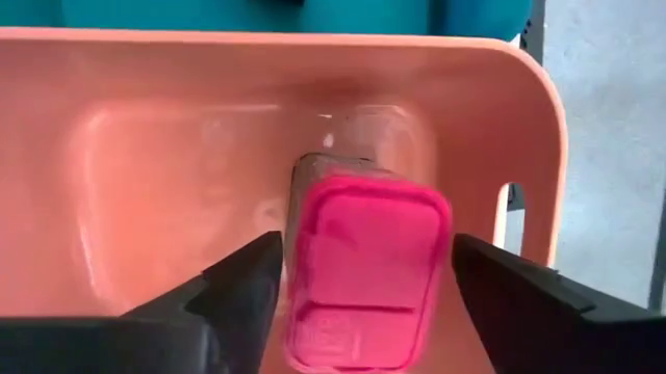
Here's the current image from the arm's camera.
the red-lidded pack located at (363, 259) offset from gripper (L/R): 0.2 centimeters left
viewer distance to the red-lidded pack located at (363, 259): 10.1 centimeters
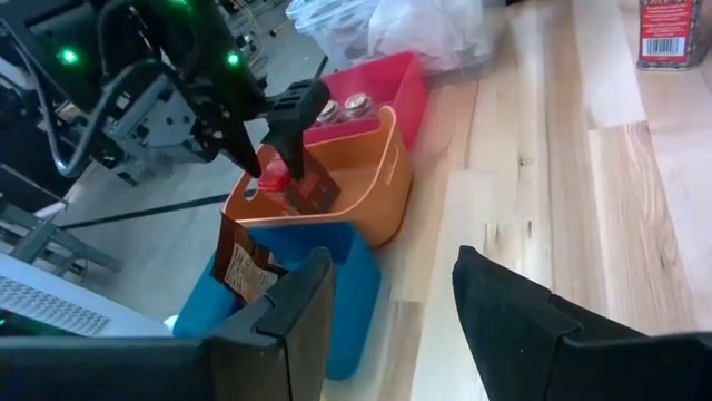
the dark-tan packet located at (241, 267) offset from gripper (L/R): 11.5 centimeters left
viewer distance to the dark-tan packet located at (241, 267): 32.0 centimeters
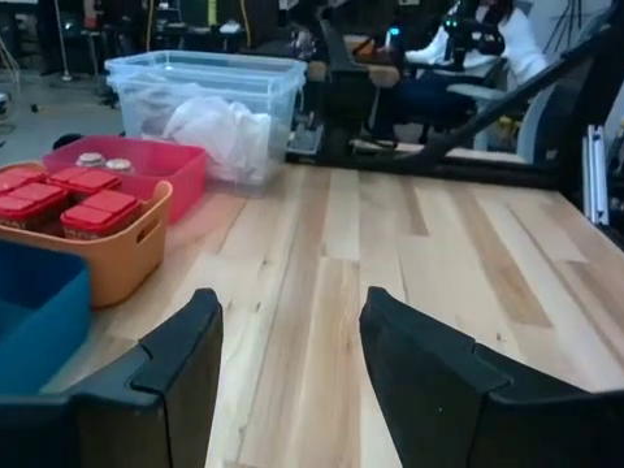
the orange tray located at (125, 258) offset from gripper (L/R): 12.3 centimeters left
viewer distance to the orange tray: 37.8 centimeters
